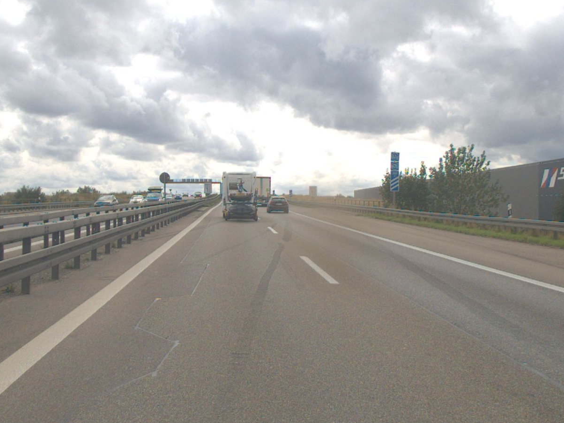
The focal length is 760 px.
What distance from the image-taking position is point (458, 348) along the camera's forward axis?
25.3 feet

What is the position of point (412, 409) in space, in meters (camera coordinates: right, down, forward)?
(0.94, 1.36, 5.51)

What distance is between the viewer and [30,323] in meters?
8.85

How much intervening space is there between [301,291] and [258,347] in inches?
173

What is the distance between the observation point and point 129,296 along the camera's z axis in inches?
439

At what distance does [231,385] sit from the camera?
6.11 metres

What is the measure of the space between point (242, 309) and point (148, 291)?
2524mm

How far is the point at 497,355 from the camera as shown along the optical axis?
7.47 m

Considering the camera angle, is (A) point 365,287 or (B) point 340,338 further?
(A) point 365,287

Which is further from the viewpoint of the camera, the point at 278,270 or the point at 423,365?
the point at 278,270

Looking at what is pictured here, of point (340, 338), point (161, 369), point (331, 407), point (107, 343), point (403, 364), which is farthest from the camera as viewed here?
point (340, 338)

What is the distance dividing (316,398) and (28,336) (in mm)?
3844

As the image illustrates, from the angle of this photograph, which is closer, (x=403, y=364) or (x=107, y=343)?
(x=403, y=364)

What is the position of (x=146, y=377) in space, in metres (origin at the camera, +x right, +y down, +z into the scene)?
(-1.13, 1.32, 6.27)

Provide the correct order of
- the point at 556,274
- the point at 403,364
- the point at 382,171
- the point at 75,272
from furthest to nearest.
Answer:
the point at 382,171 → the point at 556,274 → the point at 75,272 → the point at 403,364

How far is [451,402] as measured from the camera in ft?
18.7

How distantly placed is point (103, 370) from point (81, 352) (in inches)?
33.1

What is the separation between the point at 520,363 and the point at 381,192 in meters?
60.3

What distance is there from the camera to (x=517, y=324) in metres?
9.25

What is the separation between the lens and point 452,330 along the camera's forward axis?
348 inches

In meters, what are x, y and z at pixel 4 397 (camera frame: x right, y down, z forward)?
(-2.09, 1.34, 5.64)

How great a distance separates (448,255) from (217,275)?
7.93 meters

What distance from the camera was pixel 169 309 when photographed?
10050 millimetres
